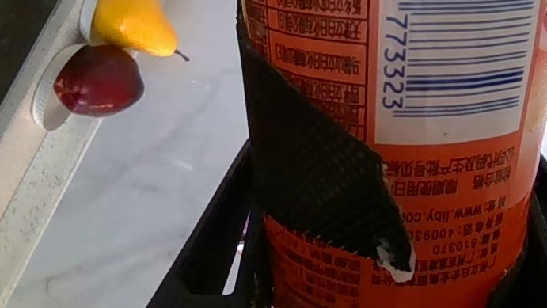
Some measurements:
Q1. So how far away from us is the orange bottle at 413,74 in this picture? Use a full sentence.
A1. In this image, the depth of the orange bottle at 413,74 is roughly 2.8 in.

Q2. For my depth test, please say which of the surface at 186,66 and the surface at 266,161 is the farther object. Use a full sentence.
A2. Of the surface at 186,66 and the surface at 266,161, the one farther from the camera is the surface at 186,66.

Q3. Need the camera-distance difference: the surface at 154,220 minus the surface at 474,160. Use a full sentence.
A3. The depth offset of the surface at 154,220 relative to the surface at 474,160 is 22.8 in.

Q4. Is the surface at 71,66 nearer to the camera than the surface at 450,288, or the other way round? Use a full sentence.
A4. Of the surface at 450,288 and the surface at 71,66, nearest the camera position is the surface at 450,288.

